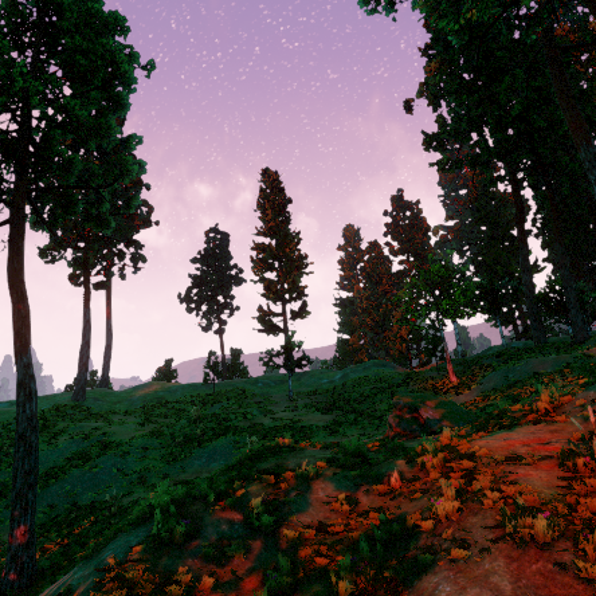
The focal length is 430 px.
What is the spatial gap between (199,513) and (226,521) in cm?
67

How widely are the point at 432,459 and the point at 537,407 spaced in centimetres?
370

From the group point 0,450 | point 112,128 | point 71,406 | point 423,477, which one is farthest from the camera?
point 71,406

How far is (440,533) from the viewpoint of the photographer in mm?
6347

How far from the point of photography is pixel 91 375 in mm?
71377

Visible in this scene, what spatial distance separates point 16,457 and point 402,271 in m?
55.1

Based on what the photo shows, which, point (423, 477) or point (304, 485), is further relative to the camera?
point (304, 485)

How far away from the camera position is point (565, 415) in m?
9.74

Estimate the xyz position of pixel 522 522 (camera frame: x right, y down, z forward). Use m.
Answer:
(2.74, 2.68, 5.54)

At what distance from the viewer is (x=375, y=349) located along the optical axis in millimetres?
69504

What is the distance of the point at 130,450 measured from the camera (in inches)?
887

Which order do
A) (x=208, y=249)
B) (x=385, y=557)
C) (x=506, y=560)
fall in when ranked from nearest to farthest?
(x=506, y=560)
(x=385, y=557)
(x=208, y=249)

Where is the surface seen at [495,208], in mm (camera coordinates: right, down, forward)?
(29205, -13411, 61643)

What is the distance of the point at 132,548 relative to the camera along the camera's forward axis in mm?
8054

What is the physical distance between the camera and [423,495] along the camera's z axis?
8.09 metres

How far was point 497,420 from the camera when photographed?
36.5ft

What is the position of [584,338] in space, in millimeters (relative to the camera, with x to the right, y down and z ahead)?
(16889, 2255, 25468)

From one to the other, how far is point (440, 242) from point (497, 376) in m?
56.0

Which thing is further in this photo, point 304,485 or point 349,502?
point 304,485

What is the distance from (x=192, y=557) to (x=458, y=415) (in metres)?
10.2

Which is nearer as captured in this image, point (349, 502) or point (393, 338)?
point (349, 502)

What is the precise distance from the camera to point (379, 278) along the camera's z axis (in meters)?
63.3

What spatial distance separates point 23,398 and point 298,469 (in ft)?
27.1
